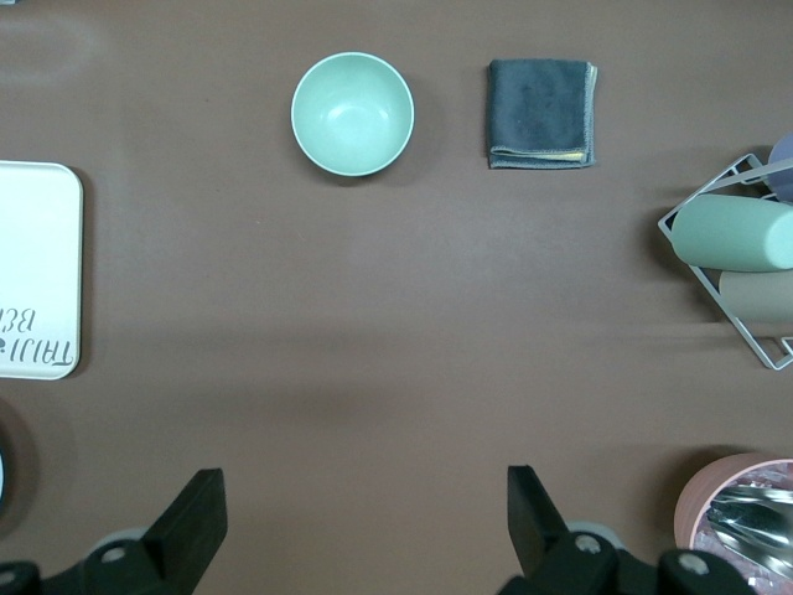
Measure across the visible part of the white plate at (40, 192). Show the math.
Actual size: about 26.6 cm
Edge pixels: (41, 164), (41, 378)
Size in the image = 378 - 164 = 214 px
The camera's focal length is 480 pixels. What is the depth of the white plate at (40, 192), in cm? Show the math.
Distance from the camera = focal length * actual size / size in the image = 480 * 26.6 / 214 = 59.7 cm
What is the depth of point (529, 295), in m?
0.578
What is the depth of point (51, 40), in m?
0.581
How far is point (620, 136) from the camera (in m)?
0.566
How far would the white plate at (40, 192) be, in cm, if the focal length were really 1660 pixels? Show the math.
Distance from the camera = focal length * actual size / size in the image = 1660 * 26.6 / 214 = 206.3 cm
